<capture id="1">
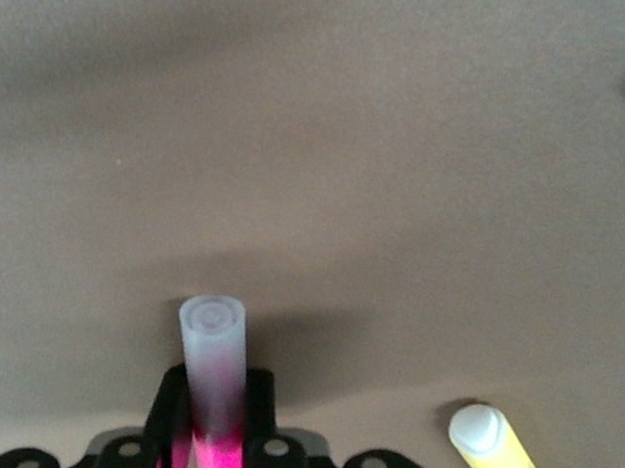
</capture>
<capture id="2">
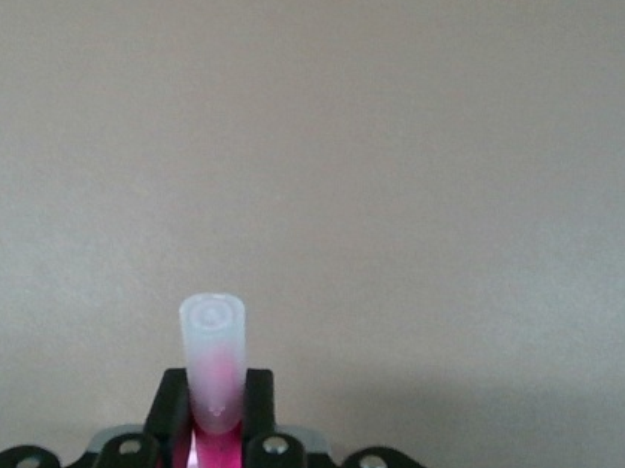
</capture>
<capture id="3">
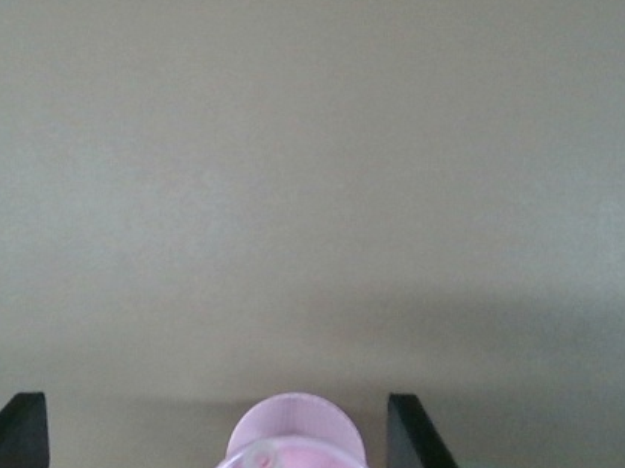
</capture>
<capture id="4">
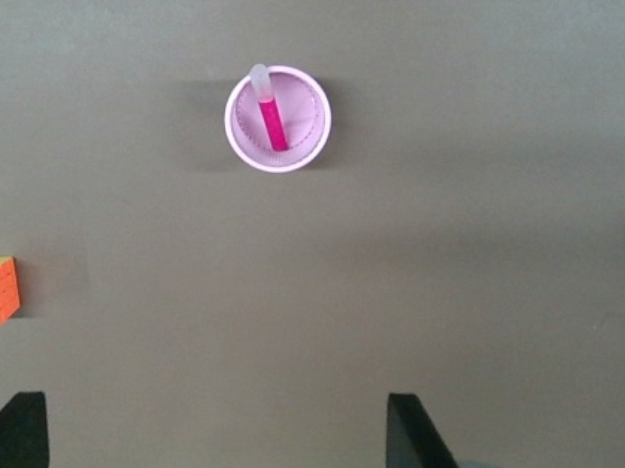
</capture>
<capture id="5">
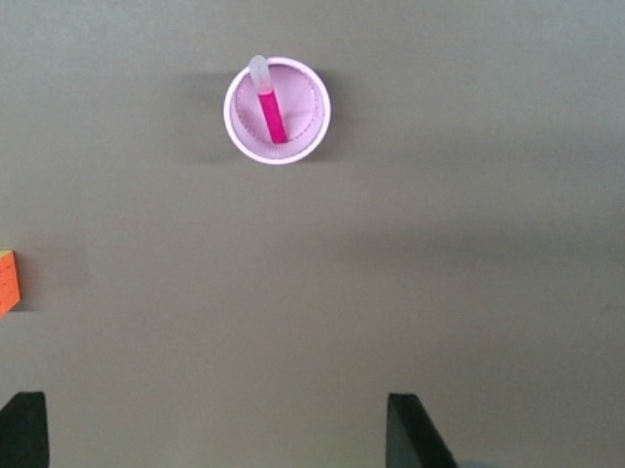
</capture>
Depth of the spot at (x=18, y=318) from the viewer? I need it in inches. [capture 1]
5.4 in
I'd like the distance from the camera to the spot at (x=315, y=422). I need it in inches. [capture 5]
26.6 in
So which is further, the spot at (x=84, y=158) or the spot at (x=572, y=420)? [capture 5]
The spot at (x=572, y=420)
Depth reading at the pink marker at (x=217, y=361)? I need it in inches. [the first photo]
5.5 in
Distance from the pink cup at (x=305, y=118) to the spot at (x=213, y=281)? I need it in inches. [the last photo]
7.8 in
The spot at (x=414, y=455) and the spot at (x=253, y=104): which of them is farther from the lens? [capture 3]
The spot at (x=253, y=104)
